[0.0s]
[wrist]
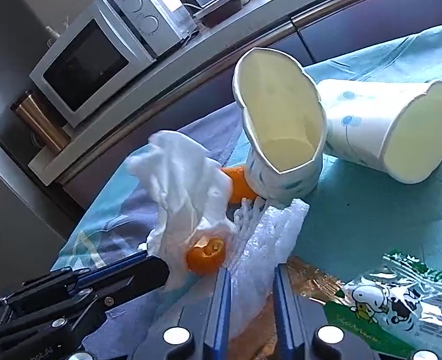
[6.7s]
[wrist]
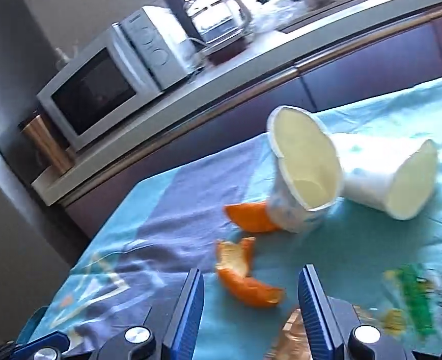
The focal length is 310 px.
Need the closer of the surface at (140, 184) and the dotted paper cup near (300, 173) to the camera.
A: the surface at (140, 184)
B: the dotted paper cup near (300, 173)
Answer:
B
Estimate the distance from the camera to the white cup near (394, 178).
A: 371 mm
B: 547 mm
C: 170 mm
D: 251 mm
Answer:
C
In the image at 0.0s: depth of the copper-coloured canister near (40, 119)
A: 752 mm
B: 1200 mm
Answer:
A
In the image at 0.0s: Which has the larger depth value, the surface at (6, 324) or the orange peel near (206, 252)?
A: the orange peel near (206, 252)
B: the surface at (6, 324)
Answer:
A
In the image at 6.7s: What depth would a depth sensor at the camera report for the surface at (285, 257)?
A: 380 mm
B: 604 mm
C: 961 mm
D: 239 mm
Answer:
D
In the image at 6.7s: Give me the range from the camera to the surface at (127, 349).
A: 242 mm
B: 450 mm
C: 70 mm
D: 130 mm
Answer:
C
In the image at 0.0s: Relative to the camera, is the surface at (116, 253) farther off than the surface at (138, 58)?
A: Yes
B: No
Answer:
B
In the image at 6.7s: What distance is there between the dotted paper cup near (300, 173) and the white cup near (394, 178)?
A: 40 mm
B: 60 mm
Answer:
B
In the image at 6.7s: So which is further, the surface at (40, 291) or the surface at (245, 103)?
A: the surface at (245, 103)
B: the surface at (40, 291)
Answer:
B
